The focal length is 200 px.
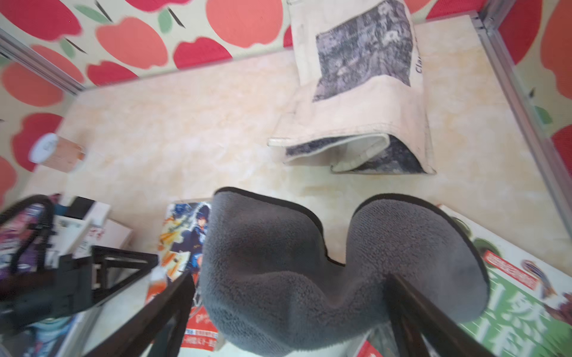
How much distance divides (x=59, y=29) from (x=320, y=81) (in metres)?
0.722

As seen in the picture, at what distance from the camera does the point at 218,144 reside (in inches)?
17.61

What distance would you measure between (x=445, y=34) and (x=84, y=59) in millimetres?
970

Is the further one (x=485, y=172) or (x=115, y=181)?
(x=115, y=181)

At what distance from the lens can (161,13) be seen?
0.503 meters

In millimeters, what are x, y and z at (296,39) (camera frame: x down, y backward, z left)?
(-277, -441, -22)

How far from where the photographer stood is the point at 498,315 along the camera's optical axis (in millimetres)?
218

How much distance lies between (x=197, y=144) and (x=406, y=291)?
1.548ft

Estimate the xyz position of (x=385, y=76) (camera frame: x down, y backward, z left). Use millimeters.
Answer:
(-133, -291, -145)

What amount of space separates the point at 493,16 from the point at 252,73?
52.3 cm

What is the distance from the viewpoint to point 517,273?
22.7 centimetres

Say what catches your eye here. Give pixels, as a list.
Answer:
- bunched grey cloth [278,247]

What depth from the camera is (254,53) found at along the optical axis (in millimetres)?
567

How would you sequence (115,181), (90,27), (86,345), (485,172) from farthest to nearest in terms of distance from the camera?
(90,27) > (115,181) > (86,345) > (485,172)

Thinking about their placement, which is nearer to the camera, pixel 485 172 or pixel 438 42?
pixel 485 172

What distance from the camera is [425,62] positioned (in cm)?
39.3

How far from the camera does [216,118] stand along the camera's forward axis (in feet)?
1.577

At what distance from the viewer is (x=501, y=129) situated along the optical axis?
1.030 feet
